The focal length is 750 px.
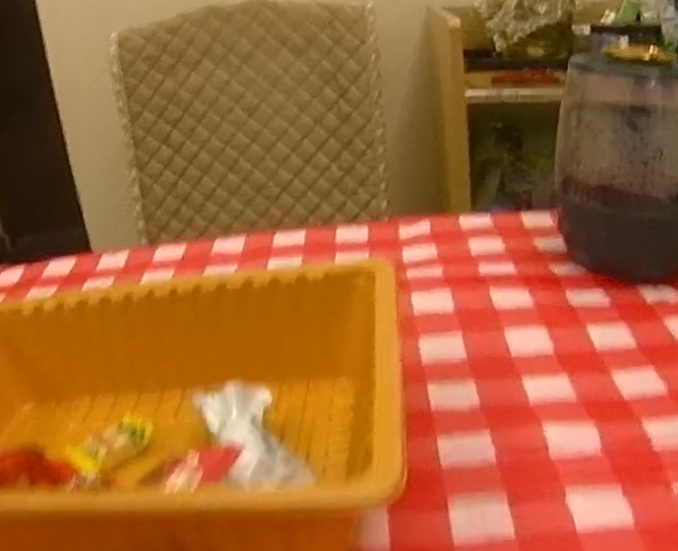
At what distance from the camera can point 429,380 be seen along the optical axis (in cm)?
43.2

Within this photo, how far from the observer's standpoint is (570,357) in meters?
0.443

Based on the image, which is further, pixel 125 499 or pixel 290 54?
pixel 290 54

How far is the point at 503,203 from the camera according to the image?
130.4 centimetres

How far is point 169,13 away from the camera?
137.1cm

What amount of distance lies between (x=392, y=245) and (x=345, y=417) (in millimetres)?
254

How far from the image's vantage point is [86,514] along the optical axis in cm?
25.4

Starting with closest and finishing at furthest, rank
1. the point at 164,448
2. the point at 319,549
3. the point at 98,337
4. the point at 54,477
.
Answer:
the point at 319,549 < the point at 54,477 < the point at 164,448 < the point at 98,337

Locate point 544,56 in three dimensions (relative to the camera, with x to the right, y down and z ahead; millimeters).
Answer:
(330, -369, 1182)

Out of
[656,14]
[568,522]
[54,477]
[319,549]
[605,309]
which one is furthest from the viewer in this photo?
[656,14]

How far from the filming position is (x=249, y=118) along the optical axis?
1.216 m

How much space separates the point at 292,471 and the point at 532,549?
0.358 ft

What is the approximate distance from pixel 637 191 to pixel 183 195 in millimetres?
883

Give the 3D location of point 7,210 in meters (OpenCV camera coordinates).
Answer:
(-1.489, -0.349, 3.243)

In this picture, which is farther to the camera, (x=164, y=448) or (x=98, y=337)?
(x=98, y=337)

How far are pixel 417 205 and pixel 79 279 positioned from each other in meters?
0.919

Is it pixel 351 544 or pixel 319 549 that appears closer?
pixel 319 549

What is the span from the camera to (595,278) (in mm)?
541

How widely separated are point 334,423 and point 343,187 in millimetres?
875

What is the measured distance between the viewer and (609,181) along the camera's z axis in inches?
20.02

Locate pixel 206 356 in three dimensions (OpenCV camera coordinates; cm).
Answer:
(-7.8, 4.7, 44.3)

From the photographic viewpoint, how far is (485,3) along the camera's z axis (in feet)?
3.990

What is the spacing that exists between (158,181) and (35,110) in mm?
2140
